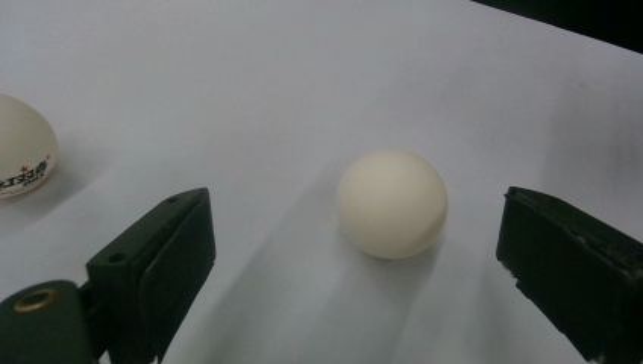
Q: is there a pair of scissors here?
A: no, there aren't any scissors.
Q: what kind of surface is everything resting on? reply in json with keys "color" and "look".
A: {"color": "whitish grey", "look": "plain and smooth"}
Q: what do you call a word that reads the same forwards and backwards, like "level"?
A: it's called a palindrome.
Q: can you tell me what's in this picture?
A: two pale balls sit on a plain whitish surface, one of them between the dark jaws of a gripper and the other partly cut off at the left edge.
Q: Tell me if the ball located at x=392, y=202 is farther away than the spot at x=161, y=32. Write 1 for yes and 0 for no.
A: 0
